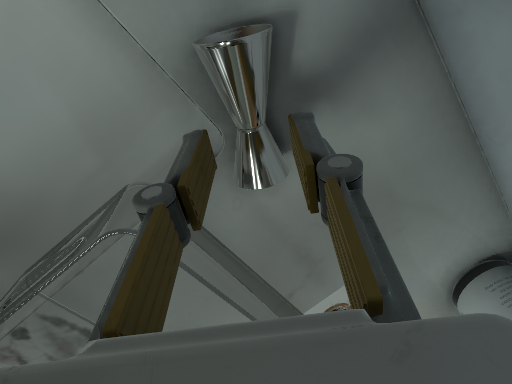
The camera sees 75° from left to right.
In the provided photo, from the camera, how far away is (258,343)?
2.06 inches

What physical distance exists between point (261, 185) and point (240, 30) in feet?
0.304

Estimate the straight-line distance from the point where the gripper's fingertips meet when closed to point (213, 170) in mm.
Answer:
24

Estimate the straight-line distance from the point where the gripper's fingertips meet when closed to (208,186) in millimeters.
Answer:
26

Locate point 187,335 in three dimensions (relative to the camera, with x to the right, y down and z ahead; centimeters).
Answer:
(-1.3, 2.6, 6.2)

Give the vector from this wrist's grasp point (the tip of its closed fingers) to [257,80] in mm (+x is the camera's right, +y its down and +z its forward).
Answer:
(3, -42, 9)

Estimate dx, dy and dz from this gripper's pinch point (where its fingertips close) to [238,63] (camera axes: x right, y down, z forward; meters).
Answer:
(-0.006, -0.047, -0.001)

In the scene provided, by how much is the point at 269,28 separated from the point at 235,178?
0.091 meters

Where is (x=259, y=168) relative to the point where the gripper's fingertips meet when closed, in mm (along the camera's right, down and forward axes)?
(5, 3, 36)

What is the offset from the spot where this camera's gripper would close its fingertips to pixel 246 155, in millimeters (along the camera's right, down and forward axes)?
(-3, -5, 35)

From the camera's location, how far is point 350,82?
22.8 centimetres

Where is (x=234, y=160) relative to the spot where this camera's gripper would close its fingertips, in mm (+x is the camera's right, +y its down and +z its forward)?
(-13, -5, 68)

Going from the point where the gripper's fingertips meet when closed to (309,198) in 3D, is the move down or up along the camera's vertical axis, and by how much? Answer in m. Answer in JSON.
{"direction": "down", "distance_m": 0.021}

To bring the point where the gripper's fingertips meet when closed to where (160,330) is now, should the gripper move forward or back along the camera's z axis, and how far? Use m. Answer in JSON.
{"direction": "back", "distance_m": 0.068}

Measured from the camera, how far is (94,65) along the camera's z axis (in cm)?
30.4

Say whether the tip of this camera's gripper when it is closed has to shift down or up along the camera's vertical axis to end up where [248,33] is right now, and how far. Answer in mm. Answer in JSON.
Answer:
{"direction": "up", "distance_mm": 75}

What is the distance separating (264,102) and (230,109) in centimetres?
2.0

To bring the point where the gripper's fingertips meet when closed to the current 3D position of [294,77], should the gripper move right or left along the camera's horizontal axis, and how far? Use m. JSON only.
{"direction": "right", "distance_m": 0.028}

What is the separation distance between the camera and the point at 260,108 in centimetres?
19.4

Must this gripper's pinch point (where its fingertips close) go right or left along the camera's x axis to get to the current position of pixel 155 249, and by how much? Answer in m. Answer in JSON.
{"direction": "left", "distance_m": 0.030}
